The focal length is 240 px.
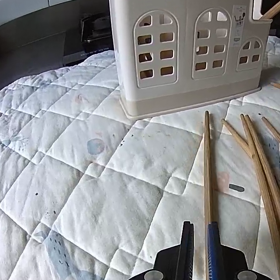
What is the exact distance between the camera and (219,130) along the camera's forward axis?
25.0cm

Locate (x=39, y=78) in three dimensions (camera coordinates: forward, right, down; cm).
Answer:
(43.4, -20.0, -12.0)

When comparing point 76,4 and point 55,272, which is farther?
point 76,4

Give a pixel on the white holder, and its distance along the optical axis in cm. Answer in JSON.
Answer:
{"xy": [182, 44], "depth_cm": 23.8}

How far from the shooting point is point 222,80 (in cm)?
28.1

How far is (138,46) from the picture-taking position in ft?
0.76

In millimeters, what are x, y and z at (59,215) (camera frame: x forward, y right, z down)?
(193, -72, 61)

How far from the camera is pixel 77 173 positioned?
8.99 inches

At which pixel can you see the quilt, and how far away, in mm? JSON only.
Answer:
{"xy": [41, 189], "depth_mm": 220}

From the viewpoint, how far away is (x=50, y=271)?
15.5cm

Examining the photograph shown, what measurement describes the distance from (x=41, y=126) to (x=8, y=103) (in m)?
0.14

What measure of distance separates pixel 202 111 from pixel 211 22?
107 mm

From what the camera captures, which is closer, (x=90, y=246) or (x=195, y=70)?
(x=90, y=246)

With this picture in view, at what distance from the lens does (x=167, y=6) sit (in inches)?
8.19

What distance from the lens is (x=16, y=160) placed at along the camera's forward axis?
26.0 cm

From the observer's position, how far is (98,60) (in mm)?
452

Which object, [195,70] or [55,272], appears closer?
[55,272]

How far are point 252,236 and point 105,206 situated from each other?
118mm

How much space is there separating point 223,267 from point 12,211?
203 millimetres
